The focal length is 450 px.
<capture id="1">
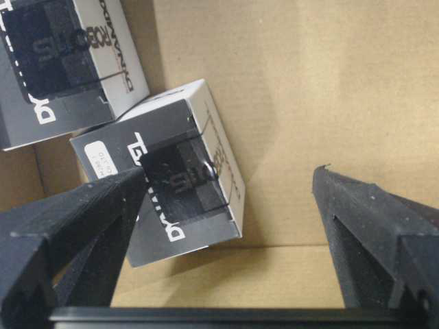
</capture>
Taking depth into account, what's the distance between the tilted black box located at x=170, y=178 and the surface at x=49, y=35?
approx. 6.9 cm
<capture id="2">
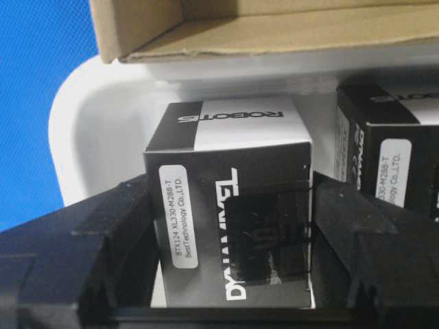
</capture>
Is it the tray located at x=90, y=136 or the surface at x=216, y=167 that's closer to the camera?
the surface at x=216, y=167
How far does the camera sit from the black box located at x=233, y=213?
approx. 13.1 cm
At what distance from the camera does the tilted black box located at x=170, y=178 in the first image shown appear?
approx. 17.5 cm
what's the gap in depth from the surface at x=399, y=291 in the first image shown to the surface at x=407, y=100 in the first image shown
approx. 11.2 cm
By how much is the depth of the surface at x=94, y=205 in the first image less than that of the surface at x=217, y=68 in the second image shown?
2.8 cm
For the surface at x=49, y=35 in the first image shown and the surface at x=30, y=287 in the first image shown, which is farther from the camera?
the surface at x=49, y=35 in the first image shown
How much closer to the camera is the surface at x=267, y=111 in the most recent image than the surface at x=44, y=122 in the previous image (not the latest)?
2.5 cm
